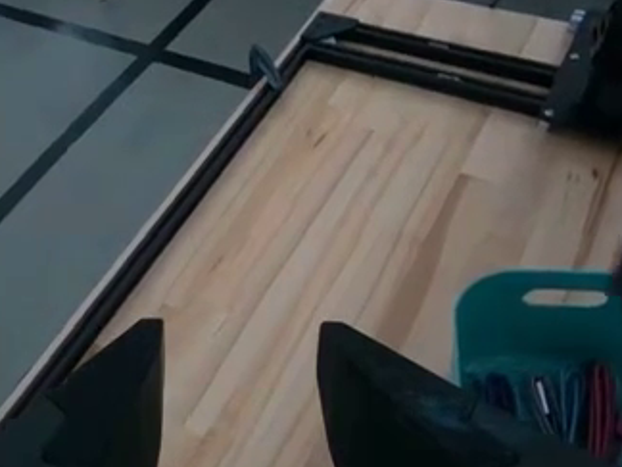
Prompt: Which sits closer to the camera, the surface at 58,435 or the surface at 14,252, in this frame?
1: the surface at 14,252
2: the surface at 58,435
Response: 2: the surface at 58,435

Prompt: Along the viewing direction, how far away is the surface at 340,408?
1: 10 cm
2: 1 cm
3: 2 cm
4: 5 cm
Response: 1: 10 cm

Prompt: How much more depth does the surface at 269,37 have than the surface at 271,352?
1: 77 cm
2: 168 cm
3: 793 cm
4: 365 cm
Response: 2: 168 cm

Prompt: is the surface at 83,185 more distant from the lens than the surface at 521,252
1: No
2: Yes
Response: 2: Yes

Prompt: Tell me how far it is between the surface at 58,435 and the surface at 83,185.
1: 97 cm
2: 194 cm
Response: 2: 194 cm

